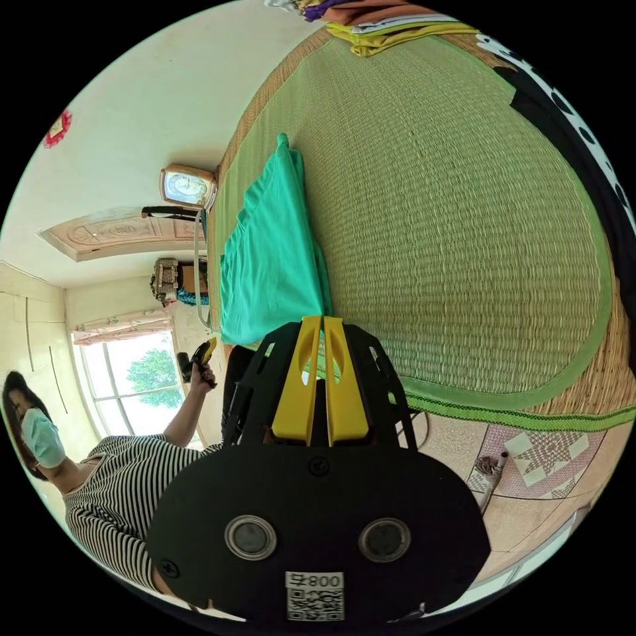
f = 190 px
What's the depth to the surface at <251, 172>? 41.9 centimetres
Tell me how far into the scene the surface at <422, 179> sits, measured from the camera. 12.0 centimetres
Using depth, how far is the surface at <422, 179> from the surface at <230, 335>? 64.0 centimetres
